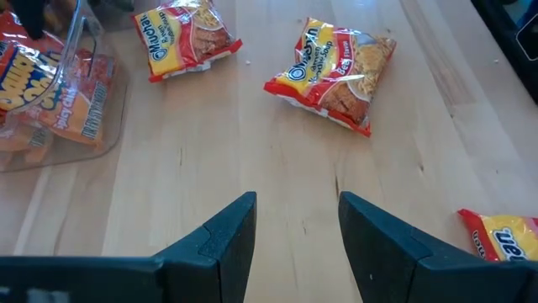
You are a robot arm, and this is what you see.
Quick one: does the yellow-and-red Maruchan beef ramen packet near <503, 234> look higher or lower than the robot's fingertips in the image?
lower
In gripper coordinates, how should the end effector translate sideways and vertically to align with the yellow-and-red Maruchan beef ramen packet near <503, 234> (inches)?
right: 7.1 in / down: 3.2 in
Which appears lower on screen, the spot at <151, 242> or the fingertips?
the spot at <151, 242>
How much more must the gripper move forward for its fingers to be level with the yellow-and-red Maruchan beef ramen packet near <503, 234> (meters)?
roughly 0.089 m
